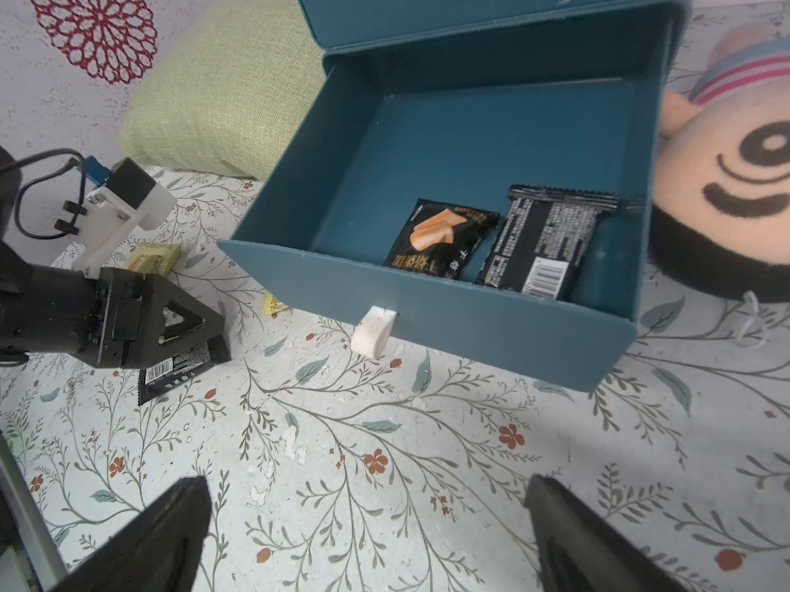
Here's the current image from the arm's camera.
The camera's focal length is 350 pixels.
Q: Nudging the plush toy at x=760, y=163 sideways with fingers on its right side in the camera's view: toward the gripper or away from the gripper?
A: toward the gripper
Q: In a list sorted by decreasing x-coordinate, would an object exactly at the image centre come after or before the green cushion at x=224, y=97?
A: before
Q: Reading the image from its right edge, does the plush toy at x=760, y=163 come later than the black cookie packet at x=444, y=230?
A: no
